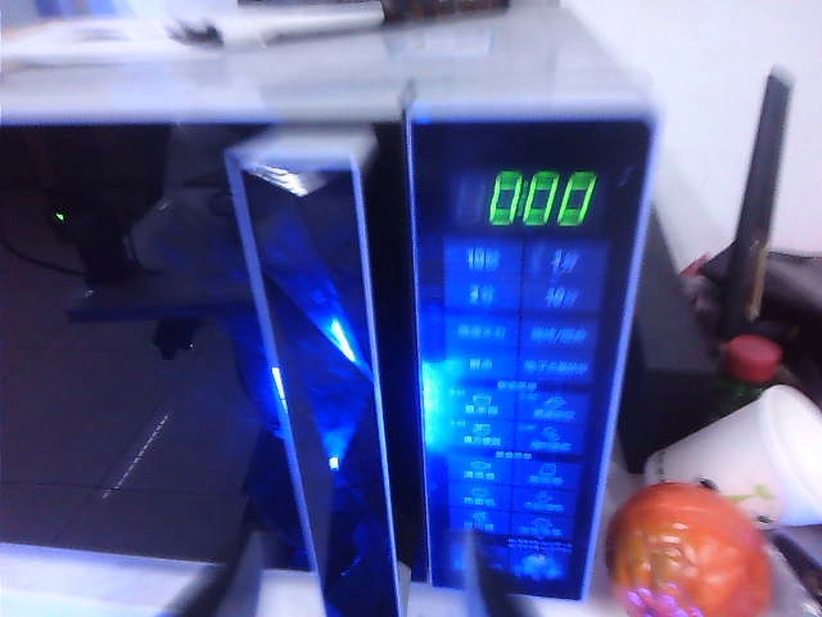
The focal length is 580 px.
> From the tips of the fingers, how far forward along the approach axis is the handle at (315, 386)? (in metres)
0.098
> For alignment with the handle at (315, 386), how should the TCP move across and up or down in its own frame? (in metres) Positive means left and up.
(0.029, -0.050)
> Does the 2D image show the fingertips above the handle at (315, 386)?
no
